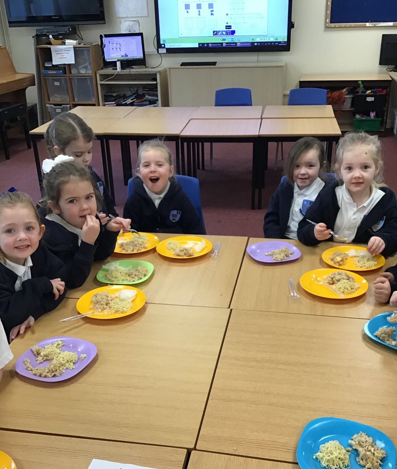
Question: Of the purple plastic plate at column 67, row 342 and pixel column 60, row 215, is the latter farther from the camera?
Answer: yes

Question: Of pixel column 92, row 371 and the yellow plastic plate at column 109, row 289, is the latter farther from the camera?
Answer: yes

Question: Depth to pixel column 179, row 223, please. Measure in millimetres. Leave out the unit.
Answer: 3237

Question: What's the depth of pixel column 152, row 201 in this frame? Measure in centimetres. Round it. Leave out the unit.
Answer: 318

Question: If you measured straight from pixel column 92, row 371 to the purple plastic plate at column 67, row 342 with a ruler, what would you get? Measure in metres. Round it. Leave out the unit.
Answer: 0.15

